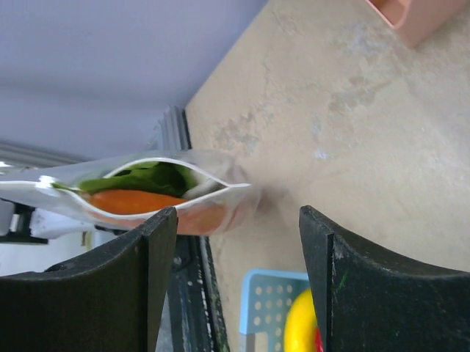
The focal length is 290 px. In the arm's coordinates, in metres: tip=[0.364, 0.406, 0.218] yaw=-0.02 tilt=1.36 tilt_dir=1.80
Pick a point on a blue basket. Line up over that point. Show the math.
Blue basket: pixel (269, 291)
Where the gripper would land: (394, 244)
Error right in the image ≈ -0.114 m
Error up in the image ≈ -0.042 m
Image right, in the arm's axes = (cos(yaw), sin(yaw)) = (cos(-0.02), sin(-0.02)) = (1.000, -0.020)
Image up, in the arm's axes = (-sin(yaw), cos(yaw)) = (0.020, 1.000)
Move = error right × image right + error up × image up = -0.114 × (1.000, -0.020) + (-0.042) × (0.020, 1.000) = (-0.115, -0.040) m
New position = tip + move = (0.364, 0.406) + (-0.115, -0.040) = (0.249, 0.366) m
Length of the move = √((-0.115)² + (-0.040)²) = 0.122 m
Lined up before moving (within 0.02 m)? 0.122 ≥ 0.02, so no
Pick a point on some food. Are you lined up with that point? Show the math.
Food: pixel (301, 323)
Where the gripper would land: (394, 244)
Error right in the image ≈ -0.091 m
Error up in the image ≈ -0.072 m
Image right, in the arm's axes = (cos(yaw), sin(yaw)) = (cos(-0.02), sin(-0.02)) = (1.000, -0.020)
Image up, in the arm's axes = (-sin(yaw), cos(yaw)) = (0.020, 1.000)
Move = error right × image right + error up × image up = -0.091 × (1.000, -0.020) + (-0.072) × (0.020, 1.000) = (-0.092, -0.070) m
New position = tip + move = (0.364, 0.406) + (-0.092, -0.070) = (0.272, 0.336) m
Length of the move = √((-0.092)² + (-0.070)²) = 0.116 m
Lined up (within 0.02 m)? 0.116 ≥ 0.02, so no
